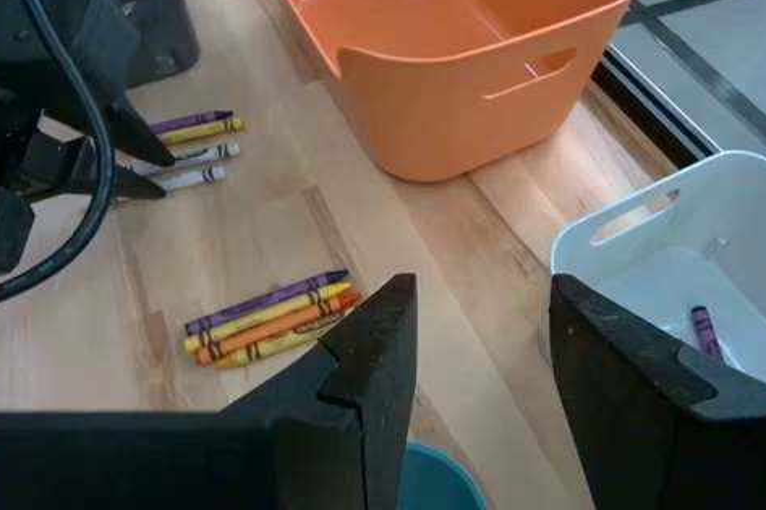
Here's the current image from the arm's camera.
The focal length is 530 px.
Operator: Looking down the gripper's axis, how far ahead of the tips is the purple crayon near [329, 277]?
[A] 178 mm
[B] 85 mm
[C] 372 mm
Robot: [A]
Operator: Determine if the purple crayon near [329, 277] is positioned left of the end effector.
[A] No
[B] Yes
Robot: [B]
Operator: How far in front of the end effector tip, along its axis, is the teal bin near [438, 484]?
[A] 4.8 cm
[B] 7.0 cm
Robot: [A]
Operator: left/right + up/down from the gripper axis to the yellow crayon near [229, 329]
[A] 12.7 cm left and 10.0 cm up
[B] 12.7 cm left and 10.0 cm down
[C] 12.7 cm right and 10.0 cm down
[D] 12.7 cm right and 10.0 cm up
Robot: [B]
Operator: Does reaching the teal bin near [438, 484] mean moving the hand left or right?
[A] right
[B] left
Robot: [B]
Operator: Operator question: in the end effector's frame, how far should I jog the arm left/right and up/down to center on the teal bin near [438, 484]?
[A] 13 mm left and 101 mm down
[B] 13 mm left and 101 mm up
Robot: [A]
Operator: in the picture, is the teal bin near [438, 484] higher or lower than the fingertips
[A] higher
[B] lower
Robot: [B]
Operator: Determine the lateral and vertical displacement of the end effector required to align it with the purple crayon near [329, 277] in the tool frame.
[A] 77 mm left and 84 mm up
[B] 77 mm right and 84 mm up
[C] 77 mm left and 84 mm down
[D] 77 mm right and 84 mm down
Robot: [C]
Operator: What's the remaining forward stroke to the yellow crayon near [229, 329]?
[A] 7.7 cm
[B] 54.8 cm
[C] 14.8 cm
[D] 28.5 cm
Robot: [C]
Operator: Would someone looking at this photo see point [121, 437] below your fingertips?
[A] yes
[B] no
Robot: [A]
